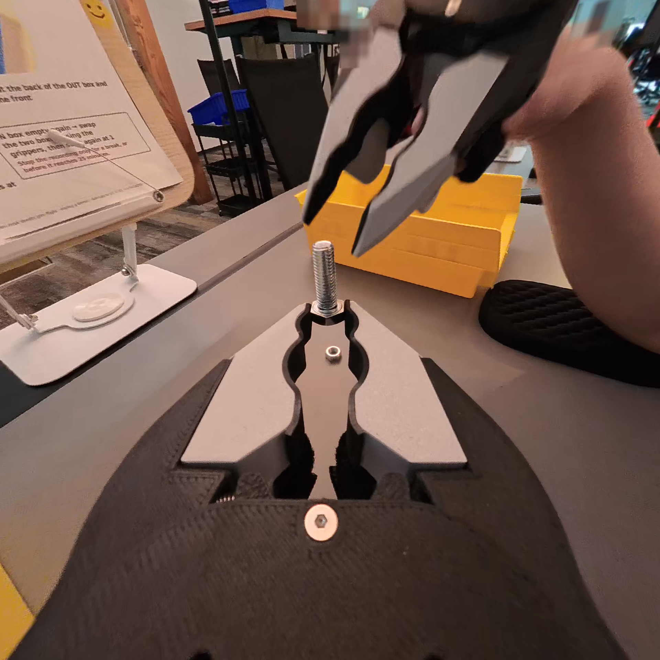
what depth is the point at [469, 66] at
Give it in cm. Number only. 12.6
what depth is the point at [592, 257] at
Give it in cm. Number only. 24.2
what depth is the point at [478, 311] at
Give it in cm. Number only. 35.7
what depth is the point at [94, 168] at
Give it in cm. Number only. 28.5
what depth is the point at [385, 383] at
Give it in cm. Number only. 8.5
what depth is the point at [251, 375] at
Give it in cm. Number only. 8.9
